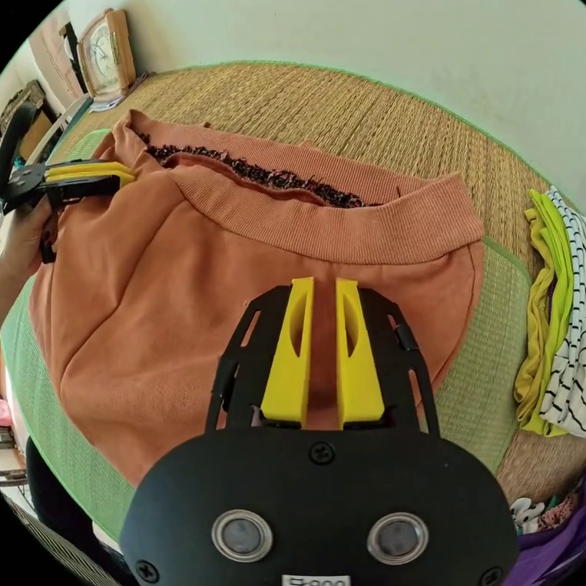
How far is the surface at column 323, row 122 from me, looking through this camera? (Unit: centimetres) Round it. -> I'd say 25 centimetres.
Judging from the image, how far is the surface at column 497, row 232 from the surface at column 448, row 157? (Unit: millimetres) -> 132 millimetres
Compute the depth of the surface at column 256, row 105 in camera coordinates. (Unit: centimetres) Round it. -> It's roughly 27 centimetres from the lens.
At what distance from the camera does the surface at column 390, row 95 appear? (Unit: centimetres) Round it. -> I'd estimate 25 centimetres.
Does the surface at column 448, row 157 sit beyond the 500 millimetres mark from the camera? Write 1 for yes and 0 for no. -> 0
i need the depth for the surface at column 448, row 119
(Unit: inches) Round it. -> That's 9 inches.
